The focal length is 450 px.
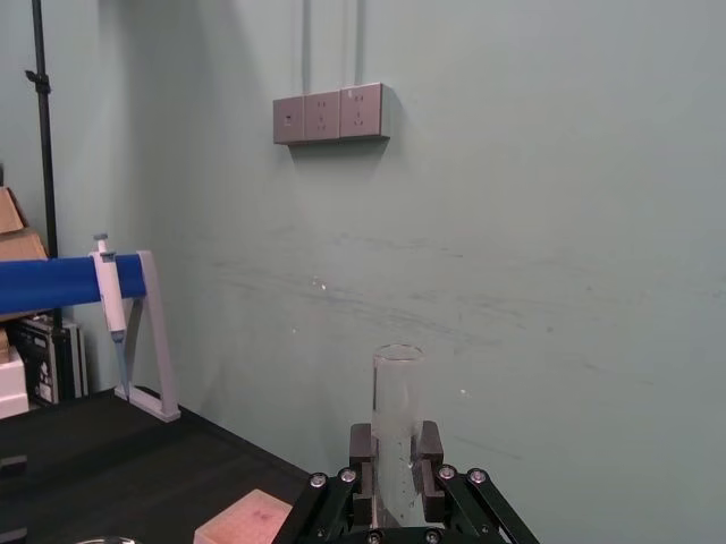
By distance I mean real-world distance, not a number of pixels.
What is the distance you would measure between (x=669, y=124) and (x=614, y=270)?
19.8 centimetres

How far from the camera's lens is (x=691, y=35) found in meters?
0.545

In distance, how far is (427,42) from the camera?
741mm

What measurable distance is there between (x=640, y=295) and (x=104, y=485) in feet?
2.439

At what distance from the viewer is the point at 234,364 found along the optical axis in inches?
44.93

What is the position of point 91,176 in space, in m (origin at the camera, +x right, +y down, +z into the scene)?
(-0.926, -0.346, 1.485)

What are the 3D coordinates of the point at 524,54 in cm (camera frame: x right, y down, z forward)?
(23.2, -33.2, 65.6)

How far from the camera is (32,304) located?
0.590 meters

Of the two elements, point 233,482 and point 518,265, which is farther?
point 518,265

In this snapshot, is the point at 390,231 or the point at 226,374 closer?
the point at 390,231

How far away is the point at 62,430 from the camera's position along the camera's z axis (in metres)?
0.688

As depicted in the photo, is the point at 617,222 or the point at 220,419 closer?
the point at 617,222

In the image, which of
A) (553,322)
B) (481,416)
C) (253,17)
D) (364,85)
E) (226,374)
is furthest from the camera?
(226,374)

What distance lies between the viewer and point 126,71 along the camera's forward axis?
1.294 metres

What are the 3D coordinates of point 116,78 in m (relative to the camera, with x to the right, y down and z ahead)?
(-0.753, -0.602, 1.327)

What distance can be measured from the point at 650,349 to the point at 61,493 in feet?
2.556

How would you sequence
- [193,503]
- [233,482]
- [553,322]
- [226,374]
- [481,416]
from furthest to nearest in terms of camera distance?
[226,374] → [481,416] → [553,322] → [233,482] → [193,503]

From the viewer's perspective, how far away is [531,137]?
66.2 centimetres

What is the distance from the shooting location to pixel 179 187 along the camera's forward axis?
119.5 cm

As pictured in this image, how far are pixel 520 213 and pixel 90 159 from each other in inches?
56.58

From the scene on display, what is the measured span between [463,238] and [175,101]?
88.6 cm

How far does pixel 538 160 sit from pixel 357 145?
13.26 inches

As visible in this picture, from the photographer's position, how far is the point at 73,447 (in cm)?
64.4
